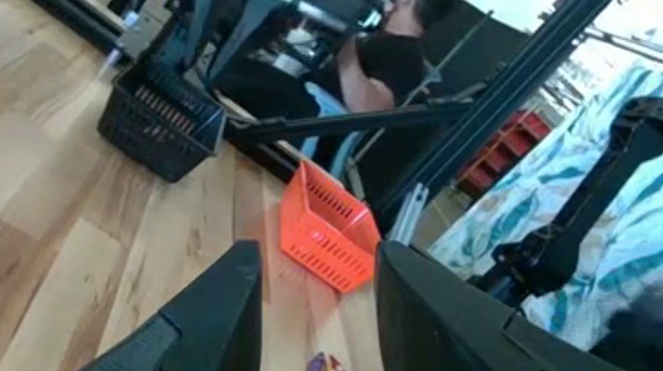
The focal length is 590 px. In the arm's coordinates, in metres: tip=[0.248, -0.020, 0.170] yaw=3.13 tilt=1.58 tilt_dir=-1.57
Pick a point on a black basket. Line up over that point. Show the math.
Black basket: pixel (163, 130)
Where the gripper would land: below the picture
Error right in the picture: about -0.034 m
Error up in the picture: about 0.414 m
Picture right, in the arm's axes = (cos(yaw), sin(yaw)) = (cos(3.13), sin(3.13)) = (-1.000, 0.012)
Picture up, in the arm's axes = (-sin(yaw), cos(yaw)) = (-0.012, -1.000)
Move = error right * picture right + error up * picture up = -0.034 * (-1.000, 0.012) + 0.414 * (-0.012, -1.000) = (0.029, -0.414) m
New position = tip + move = (0.248, -0.020) + (0.029, -0.414) = (0.277, -0.434) m
Length of the move = sqrt(0.029^2 + (-0.414)^2) = 0.415 m
Lined up to begin with (within 0.02 m)? 0.415 >= 0.02, so no
